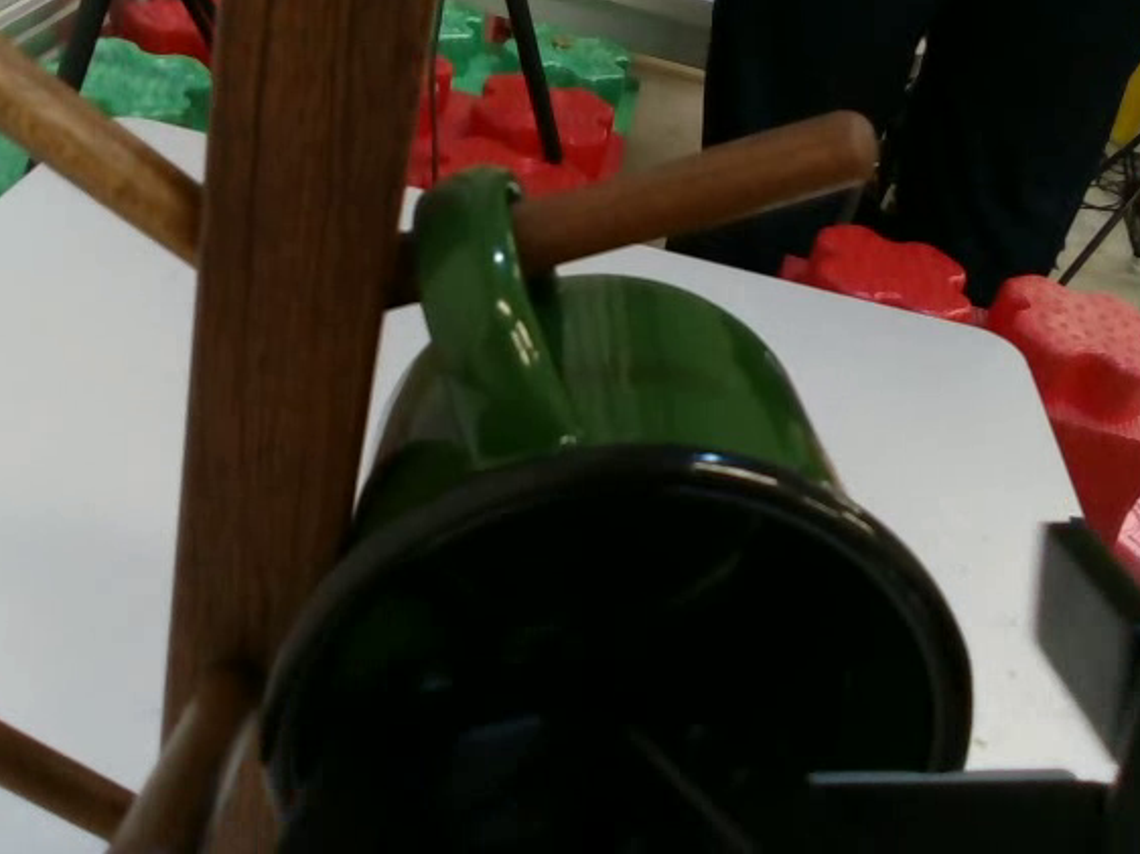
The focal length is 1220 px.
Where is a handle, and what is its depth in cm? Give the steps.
Position in the image: (508, 392)
Edges: (431, 332), (531, 306)
Apparent size = √((531 − 431)² + (332 − 306)²) = 103 px
True size ≈ 1.3 cm
Depth = focal length × true size / apparent size = 1220 × 1.3 / 103 = 15.4 cm
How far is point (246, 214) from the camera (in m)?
0.145
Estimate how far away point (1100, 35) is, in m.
1.046
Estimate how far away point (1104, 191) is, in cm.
271.5
